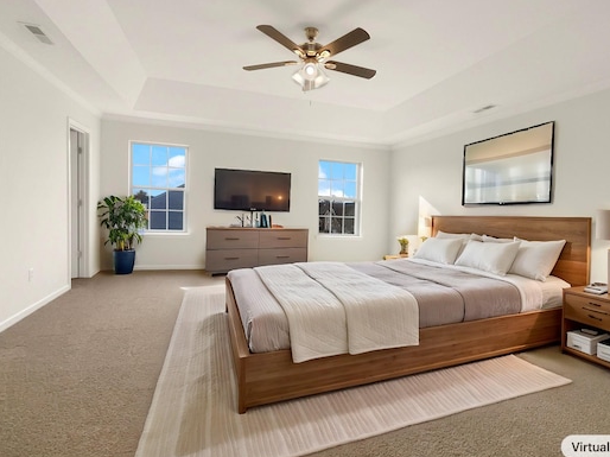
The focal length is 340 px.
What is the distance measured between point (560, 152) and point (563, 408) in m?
2.65

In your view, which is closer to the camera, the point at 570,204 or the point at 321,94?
the point at 570,204

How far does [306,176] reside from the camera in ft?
21.6

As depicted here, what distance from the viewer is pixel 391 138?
6148mm

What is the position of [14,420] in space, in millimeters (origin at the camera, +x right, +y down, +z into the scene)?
(-1531, 1020, 1812)

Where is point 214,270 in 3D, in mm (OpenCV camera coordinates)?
(-1494, 699, 5650)

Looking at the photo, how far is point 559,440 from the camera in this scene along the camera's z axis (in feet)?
5.44

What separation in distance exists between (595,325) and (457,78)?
296cm

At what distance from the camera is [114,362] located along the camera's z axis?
99.2 inches

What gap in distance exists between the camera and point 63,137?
4.33 metres

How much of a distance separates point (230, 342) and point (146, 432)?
3.73ft

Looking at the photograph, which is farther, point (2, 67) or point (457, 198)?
point (457, 198)

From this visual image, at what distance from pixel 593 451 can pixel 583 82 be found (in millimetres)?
3172

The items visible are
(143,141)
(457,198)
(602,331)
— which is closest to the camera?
(602,331)

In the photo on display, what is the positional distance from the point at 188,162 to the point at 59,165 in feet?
6.87

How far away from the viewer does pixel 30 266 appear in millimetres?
3585

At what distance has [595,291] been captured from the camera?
2.68 meters

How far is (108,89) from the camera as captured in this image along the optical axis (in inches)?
170

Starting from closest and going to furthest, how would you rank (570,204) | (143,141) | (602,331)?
1. (602,331)
2. (570,204)
3. (143,141)

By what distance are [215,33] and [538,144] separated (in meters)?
3.57

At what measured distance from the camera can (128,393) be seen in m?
2.11

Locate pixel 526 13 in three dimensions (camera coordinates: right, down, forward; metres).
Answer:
(1.78, -1.71, 2.71)

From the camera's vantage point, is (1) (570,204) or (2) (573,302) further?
(1) (570,204)
